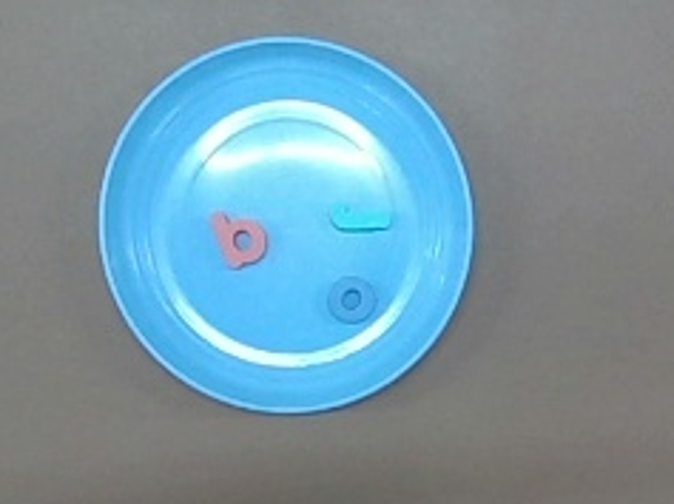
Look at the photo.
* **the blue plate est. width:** 197 millimeters
